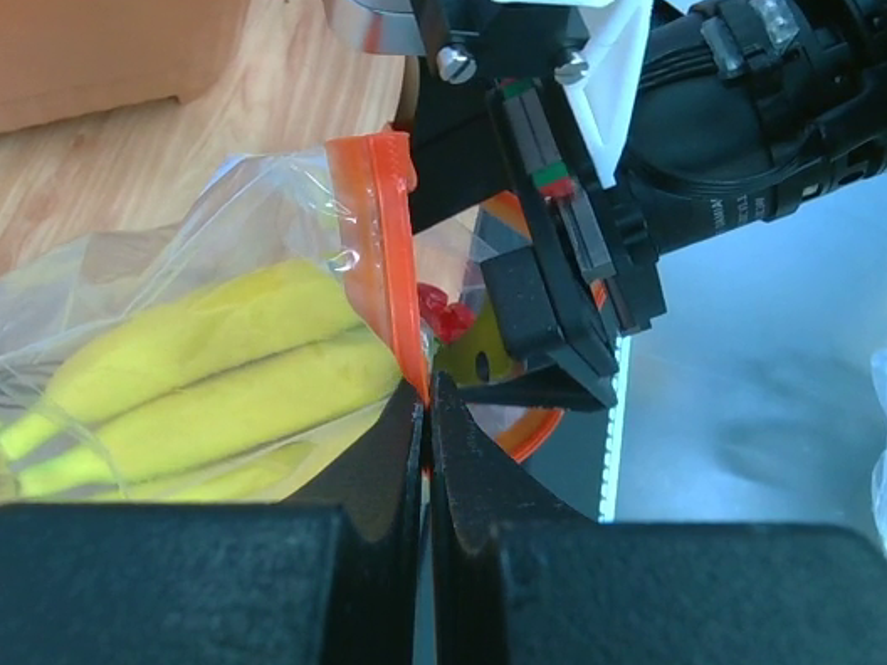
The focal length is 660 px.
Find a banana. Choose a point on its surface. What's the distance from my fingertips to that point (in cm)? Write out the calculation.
Where the fingertips would meet: pixel (426, 392), depth ≈ 14.9 cm
Banana: pixel (303, 388), depth ≈ 25.4 cm
Ahead = object depth - fingertip depth = 25.4 - 14.9 = 10.5 cm
Right of the fingertips ≈ -4.8 cm
Down from the fingertips ≈ 1.3 cm
Total distance = √(ahead² + right² + down²) = √(10.5² + (-4.8)² + 1.3²) = 11.6 cm
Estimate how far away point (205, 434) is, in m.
0.26
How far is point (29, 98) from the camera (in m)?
0.34
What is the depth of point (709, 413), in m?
0.50
